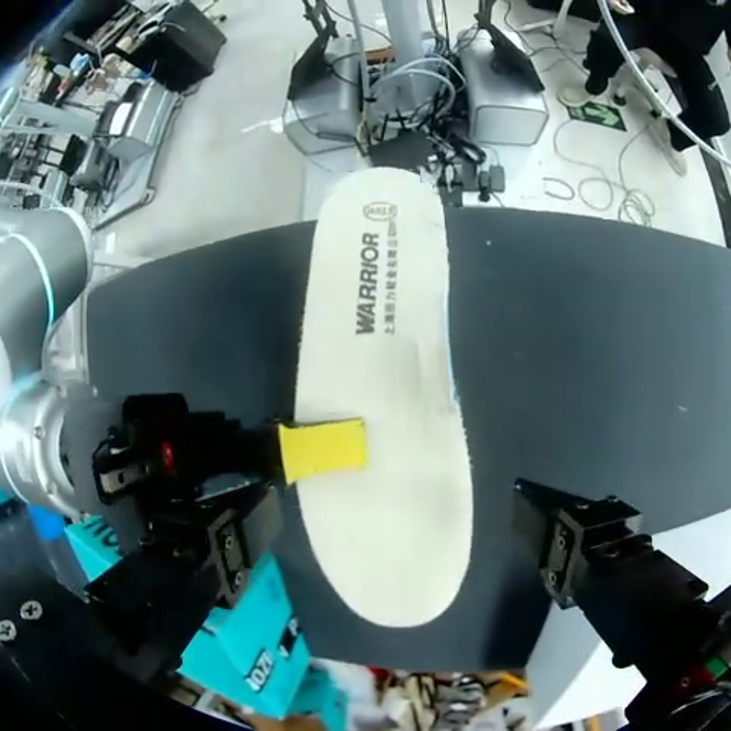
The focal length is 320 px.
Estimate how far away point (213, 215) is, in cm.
111.3
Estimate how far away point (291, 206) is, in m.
1.057
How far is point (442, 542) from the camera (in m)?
0.140
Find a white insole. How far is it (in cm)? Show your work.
Pixel: (389, 524)
Opposite edges: (295, 407), (453, 391)
Size in the image = √((453 − 295)² + (407 − 391)²) = 159 px
Actual size ≈ 7.3 cm
Distance = focal length × actual size ÷ size in the image = 320 × 7.3 ÷ 159 = 14.7 cm
